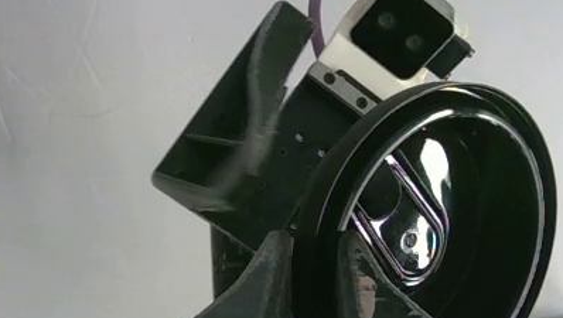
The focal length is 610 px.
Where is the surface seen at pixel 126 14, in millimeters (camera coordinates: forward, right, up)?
(723, -179, 168)

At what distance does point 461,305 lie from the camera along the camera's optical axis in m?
0.18

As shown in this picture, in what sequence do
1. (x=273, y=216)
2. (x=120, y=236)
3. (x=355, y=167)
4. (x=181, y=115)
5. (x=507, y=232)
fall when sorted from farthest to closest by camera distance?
1. (x=120, y=236)
2. (x=181, y=115)
3. (x=273, y=216)
4. (x=507, y=232)
5. (x=355, y=167)

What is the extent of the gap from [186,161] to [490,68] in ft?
2.10

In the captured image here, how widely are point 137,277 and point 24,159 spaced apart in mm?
217

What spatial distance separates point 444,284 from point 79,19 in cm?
63.7

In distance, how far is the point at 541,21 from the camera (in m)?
0.78

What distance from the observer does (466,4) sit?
0.77 meters

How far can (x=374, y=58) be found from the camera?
0.32m

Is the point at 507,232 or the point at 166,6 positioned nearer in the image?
the point at 507,232

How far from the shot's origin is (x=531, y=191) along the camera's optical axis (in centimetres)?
16.9

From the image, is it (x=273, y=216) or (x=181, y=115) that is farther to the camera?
(x=181, y=115)

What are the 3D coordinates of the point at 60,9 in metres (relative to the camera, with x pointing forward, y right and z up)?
(0.713, -0.251, 0.171)

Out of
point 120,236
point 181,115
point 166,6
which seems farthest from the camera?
point 120,236

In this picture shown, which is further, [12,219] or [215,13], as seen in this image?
[12,219]

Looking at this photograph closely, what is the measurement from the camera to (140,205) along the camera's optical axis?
813 millimetres

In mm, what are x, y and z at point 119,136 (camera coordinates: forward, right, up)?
(777, -200, 28)

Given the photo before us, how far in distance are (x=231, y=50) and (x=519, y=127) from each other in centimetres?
61.8

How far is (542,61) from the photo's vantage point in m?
0.80

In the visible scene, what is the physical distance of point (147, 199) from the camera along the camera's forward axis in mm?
813

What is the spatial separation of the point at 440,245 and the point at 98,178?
674 millimetres

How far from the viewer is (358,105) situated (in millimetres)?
308

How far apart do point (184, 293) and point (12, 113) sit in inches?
12.92
